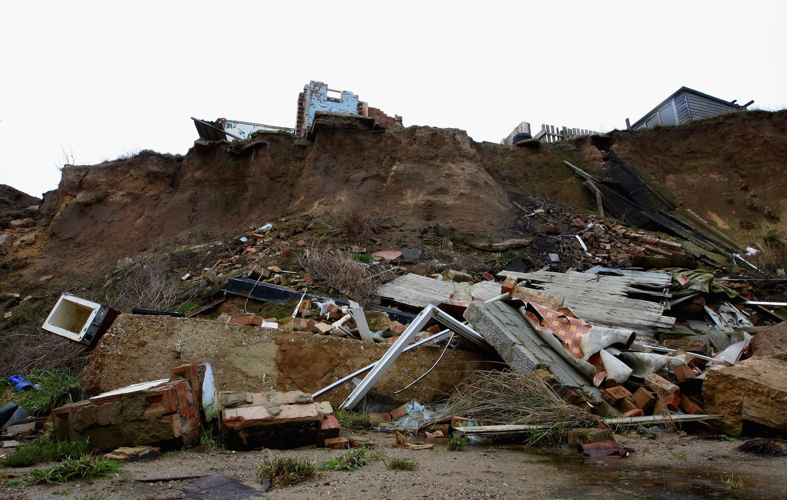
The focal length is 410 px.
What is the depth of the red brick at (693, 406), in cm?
363.9
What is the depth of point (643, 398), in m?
3.71
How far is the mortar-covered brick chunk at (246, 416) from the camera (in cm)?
284.4
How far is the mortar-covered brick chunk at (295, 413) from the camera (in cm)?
295.7
